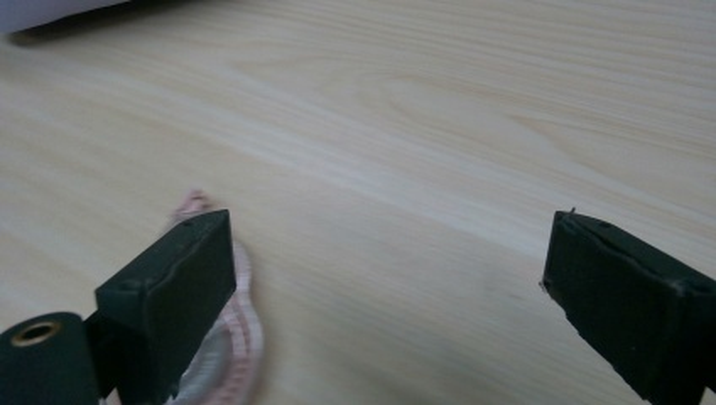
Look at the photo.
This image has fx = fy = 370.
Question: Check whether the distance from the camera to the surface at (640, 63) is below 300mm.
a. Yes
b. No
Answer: a

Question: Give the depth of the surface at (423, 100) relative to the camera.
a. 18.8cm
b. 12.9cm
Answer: a

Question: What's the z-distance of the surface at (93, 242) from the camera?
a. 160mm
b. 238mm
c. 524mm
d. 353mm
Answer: a

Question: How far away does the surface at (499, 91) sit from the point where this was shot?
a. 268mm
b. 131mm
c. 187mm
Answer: c

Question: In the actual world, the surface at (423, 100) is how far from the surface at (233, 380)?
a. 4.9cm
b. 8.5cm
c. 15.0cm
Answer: c

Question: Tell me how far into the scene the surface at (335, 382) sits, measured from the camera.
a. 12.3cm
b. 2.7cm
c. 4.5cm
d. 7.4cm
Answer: a

